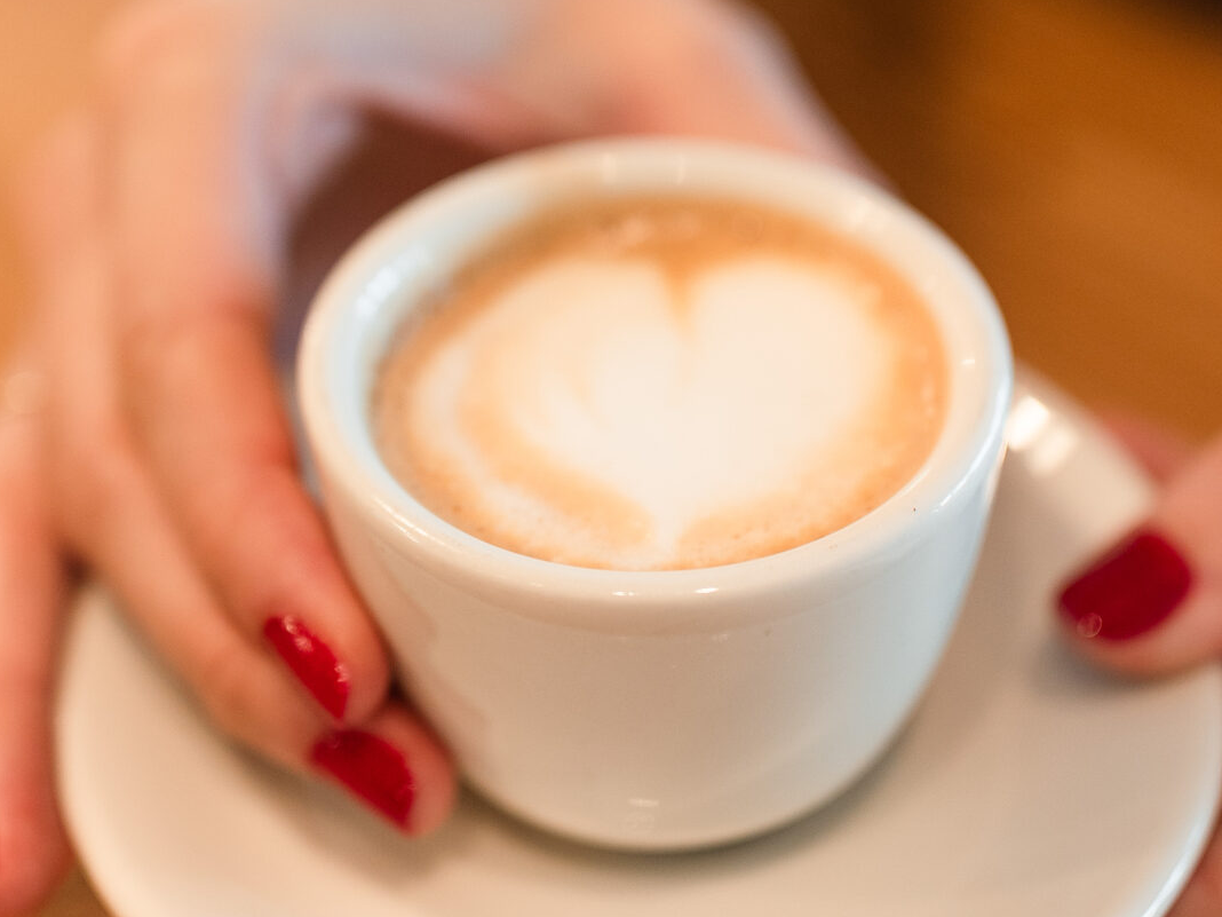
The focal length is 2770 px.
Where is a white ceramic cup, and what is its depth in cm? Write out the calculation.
Pixel: (658, 642)
Edges: (394, 214), (846, 782)
Size in pixels = sqrt((846 - 394)^2 + (782 - 214)^2) = 726 px
Actual size ≈ 8.0 cm
Depth = focal length * actual size / size in pixels = 2770 * 8.0 / 726 = 30.5 cm
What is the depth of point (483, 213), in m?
0.350
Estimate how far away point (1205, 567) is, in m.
0.317
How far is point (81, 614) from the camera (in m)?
0.343
